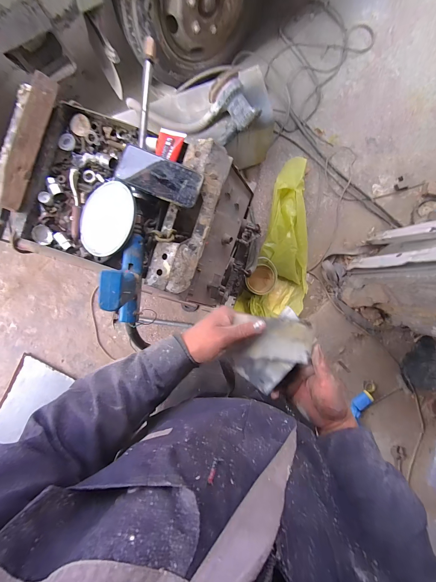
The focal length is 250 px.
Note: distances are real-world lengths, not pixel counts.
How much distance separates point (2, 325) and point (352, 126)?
7.580 feet

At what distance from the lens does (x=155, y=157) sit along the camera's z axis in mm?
493

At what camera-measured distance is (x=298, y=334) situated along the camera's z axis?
405 mm

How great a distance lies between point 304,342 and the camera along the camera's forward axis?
40.8 cm

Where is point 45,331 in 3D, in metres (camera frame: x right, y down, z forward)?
(-0.996, 0.231, 1.462)

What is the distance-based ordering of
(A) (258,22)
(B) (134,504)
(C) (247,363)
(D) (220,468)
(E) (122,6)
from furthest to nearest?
(A) (258,22), (E) (122,6), (C) (247,363), (D) (220,468), (B) (134,504)

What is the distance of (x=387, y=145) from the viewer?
1.389 meters

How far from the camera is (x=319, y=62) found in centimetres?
139.2

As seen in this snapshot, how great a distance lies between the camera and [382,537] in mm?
326

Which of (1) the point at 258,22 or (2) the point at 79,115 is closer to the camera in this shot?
(2) the point at 79,115

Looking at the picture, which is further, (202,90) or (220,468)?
(202,90)

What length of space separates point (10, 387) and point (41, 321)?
0.451 metres

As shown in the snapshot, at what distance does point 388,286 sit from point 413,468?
109.2 cm

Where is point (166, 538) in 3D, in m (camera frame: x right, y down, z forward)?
(-0.032, 0.154, 0.157)

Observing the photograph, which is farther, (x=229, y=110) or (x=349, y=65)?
(x=349, y=65)

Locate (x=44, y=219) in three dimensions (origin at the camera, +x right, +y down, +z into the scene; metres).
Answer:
(-0.368, -0.152, 0.537)

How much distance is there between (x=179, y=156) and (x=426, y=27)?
1892 mm

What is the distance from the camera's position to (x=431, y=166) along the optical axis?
1.387 meters

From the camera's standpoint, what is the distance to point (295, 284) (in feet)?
4.548

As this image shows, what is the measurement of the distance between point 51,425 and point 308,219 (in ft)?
4.703

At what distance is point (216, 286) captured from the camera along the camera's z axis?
2.196 ft

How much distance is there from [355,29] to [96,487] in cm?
213.5

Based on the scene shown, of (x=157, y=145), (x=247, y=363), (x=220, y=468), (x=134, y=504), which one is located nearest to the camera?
(x=134, y=504)
